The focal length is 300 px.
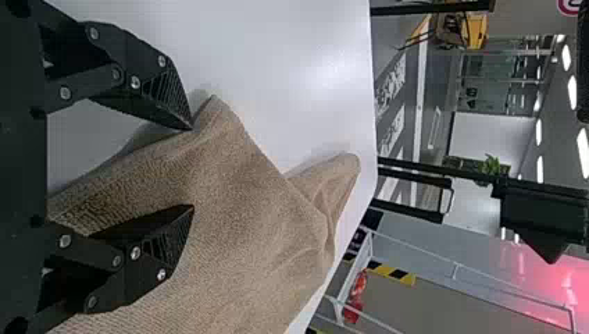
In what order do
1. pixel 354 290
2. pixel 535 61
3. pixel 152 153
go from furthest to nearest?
pixel 535 61
pixel 354 290
pixel 152 153

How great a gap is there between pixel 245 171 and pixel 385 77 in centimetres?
336.6

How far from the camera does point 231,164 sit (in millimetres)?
239

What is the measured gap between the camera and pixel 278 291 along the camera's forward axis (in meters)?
0.329

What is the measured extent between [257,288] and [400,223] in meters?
2.404

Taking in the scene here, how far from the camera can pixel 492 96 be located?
718.8 centimetres

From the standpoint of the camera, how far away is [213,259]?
23.6cm

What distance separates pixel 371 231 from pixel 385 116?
6.533 ft

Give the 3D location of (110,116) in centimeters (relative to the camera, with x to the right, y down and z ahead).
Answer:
(-11.4, -3.0, 18.2)

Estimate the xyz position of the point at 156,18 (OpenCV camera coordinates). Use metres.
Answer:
(-0.088, -0.091, 0.185)

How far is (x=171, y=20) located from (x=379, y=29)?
3.075 metres

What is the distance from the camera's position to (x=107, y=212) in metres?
0.181

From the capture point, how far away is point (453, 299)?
1902 millimetres

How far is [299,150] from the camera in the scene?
35.8cm

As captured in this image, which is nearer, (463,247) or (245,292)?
(245,292)

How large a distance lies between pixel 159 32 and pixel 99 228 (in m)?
0.126

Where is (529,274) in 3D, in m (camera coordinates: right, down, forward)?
(1.535, 0.724, 1.986)

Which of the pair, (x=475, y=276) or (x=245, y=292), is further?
(x=475, y=276)

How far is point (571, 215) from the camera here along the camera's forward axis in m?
1.473

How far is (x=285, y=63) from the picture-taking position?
0.997 feet

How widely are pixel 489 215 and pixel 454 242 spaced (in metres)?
7.206

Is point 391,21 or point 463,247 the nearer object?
point 463,247

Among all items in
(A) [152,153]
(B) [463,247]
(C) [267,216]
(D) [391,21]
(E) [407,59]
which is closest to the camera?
(A) [152,153]
